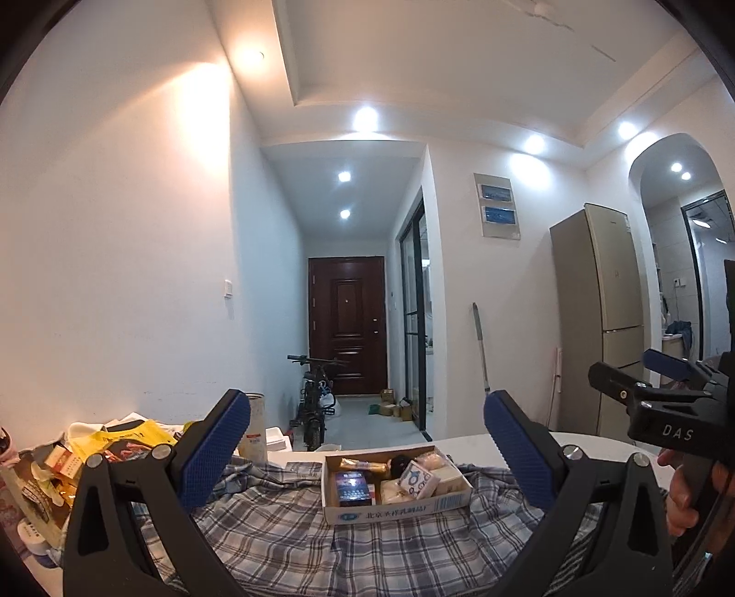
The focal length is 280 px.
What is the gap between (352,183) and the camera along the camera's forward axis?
8.427 ft

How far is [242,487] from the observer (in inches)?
15.88

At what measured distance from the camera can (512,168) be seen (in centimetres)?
183.5

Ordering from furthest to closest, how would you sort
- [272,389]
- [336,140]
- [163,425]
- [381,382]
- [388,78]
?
[381,382] > [272,389] > [336,140] > [388,78] > [163,425]

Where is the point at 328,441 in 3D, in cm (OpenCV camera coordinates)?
(-37.7, 125.6, 248.6)

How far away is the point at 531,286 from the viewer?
5.758ft

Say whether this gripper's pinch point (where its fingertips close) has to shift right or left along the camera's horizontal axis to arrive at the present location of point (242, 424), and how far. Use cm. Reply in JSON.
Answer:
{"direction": "left", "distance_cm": 4.9}

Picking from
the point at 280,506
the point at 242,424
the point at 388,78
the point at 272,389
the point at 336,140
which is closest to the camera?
the point at 242,424

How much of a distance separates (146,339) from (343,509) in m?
0.803

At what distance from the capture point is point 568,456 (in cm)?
6.2

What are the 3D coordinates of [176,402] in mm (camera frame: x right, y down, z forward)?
(-721, 347, 847)

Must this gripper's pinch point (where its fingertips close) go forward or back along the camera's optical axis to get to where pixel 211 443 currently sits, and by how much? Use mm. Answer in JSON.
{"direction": "back", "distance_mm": 53}

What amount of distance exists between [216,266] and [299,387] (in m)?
2.402

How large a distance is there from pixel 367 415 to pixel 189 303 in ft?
9.027

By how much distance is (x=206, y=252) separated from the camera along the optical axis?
3.747ft

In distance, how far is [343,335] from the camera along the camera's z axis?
435.8 cm

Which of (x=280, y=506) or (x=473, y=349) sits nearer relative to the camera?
(x=280, y=506)

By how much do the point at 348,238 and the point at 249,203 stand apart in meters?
2.736

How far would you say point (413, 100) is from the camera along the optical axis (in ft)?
4.859

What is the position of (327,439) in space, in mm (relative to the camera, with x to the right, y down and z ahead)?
(-393, 1261, 2537)

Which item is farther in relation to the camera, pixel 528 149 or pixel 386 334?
pixel 386 334

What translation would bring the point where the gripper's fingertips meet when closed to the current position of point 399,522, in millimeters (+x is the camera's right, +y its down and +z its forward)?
(49, 293, 213)

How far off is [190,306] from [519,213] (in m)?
2.147

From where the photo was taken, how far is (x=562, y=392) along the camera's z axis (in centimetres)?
165.9

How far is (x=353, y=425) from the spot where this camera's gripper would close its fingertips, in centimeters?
308.6

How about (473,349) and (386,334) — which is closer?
(473,349)

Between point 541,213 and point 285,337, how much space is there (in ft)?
8.586
